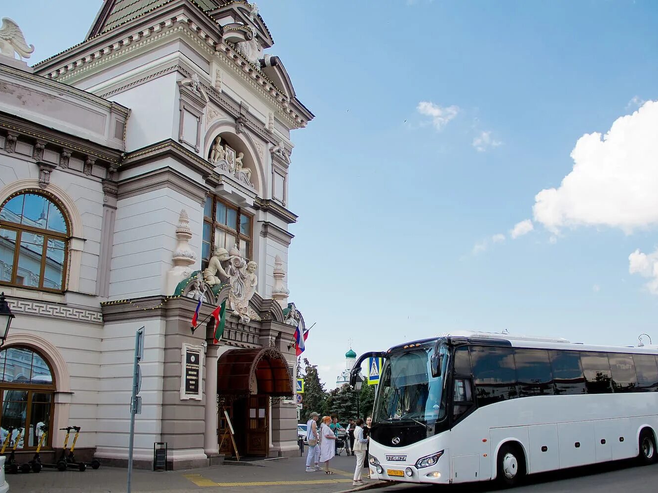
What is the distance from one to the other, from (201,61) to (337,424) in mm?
17208

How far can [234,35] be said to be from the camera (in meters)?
22.8

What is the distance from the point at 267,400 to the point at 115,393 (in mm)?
5923

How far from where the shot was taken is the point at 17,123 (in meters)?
17.6

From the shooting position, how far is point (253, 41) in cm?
2494

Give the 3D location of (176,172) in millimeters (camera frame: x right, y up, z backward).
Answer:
(-4970, 2428, -19491)

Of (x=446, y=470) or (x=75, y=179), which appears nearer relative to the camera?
(x=446, y=470)

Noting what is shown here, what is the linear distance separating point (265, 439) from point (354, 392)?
19471 mm

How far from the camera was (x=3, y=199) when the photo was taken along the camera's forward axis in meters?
17.3

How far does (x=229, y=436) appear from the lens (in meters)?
21.4

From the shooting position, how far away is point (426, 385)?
13298 mm

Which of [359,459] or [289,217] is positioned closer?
[359,459]

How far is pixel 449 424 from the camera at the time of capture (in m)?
12.7

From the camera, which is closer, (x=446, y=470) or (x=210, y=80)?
(x=446, y=470)

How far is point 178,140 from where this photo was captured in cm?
1987

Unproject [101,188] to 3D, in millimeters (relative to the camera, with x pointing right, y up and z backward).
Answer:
(-7594, 1935, -19924)

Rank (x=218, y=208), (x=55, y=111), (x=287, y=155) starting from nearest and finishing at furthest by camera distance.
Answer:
(x=55, y=111)
(x=218, y=208)
(x=287, y=155)

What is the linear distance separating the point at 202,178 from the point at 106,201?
325cm

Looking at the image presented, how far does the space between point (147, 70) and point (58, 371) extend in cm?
1058

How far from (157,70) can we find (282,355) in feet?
35.9

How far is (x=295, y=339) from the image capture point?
2411cm

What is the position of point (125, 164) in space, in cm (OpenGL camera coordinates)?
(-688, 277, -2014)

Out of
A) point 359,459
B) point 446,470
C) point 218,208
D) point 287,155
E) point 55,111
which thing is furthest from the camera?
point 287,155
